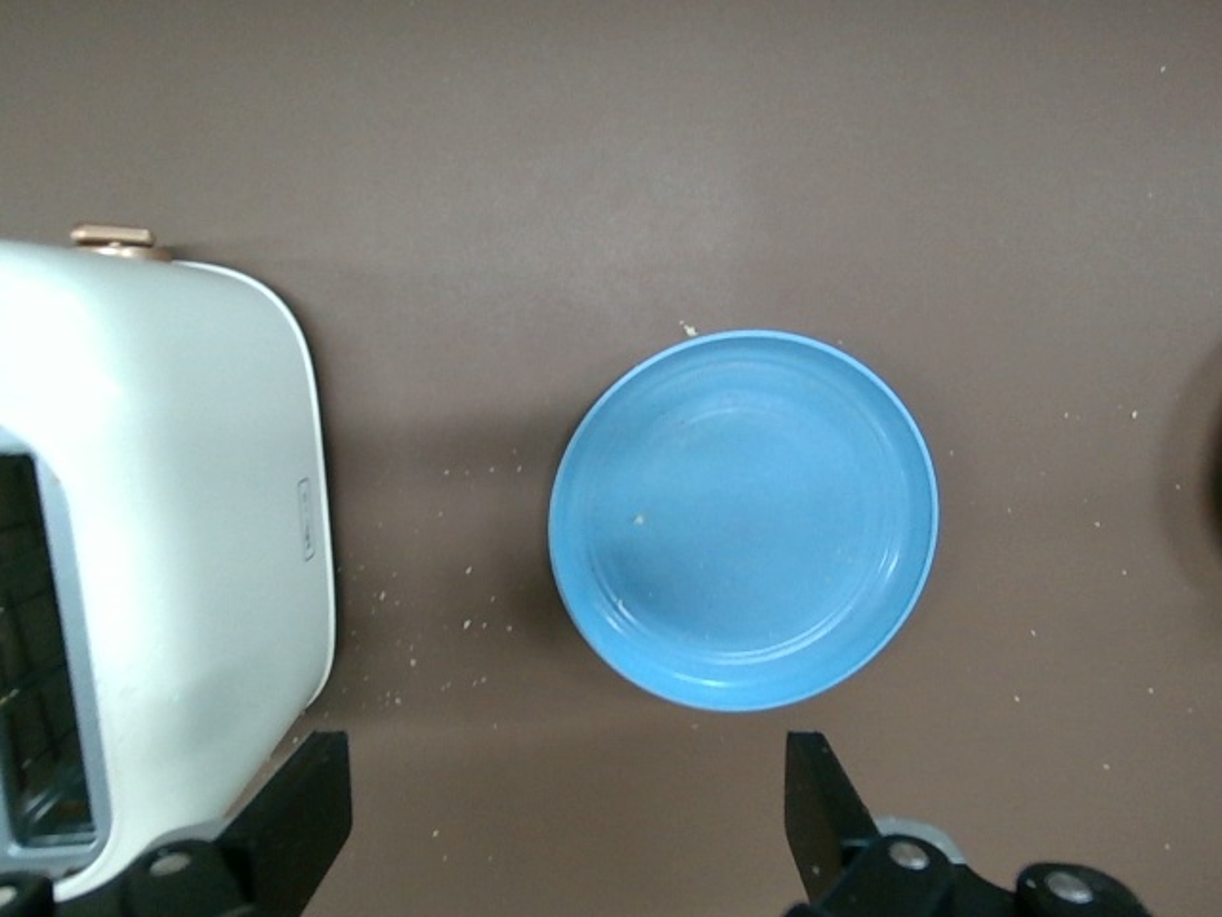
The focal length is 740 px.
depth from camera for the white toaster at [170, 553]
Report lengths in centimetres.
Around 23 cm

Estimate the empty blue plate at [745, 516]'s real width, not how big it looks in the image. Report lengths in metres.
Around 0.20 m

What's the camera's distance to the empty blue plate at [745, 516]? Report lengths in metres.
Around 0.39 m

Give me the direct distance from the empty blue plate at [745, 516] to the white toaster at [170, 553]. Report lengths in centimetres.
Around 26 cm

